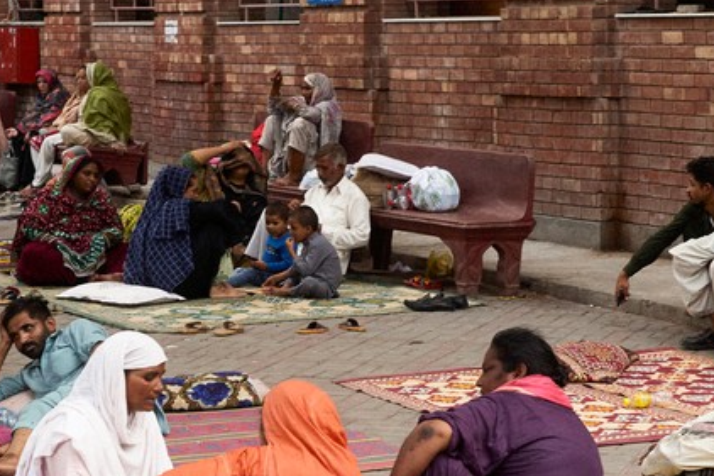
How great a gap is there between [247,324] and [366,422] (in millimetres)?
2753

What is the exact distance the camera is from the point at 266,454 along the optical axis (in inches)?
208

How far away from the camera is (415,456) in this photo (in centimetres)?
536

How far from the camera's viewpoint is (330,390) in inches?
365

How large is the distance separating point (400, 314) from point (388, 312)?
8 cm

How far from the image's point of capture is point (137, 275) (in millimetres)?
12185

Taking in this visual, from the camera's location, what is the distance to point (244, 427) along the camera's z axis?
8.46 m

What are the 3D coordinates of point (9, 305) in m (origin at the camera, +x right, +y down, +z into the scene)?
(-1.37, 0.27, 7.53)

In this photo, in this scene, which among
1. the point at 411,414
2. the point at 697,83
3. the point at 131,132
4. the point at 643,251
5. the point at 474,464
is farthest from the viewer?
the point at 131,132

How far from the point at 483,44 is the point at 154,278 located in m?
3.85

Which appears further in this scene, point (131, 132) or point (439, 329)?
point (131, 132)

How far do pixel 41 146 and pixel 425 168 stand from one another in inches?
257

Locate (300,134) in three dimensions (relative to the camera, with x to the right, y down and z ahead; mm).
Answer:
(-424, -772, 14282)

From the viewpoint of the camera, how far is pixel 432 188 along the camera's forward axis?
12550 mm

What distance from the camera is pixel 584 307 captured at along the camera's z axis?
11708mm

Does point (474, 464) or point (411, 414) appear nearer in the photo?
point (474, 464)

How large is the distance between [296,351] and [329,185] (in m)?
2.63

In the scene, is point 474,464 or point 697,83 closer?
point 474,464

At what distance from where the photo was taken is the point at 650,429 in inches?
324

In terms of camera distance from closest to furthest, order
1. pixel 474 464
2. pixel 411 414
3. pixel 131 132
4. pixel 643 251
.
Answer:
pixel 474 464 → pixel 411 414 → pixel 643 251 → pixel 131 132

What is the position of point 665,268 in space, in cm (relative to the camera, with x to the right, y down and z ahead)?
(201, 20, 1245)

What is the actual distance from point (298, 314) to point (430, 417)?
5.95m

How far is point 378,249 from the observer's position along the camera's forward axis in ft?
43.1
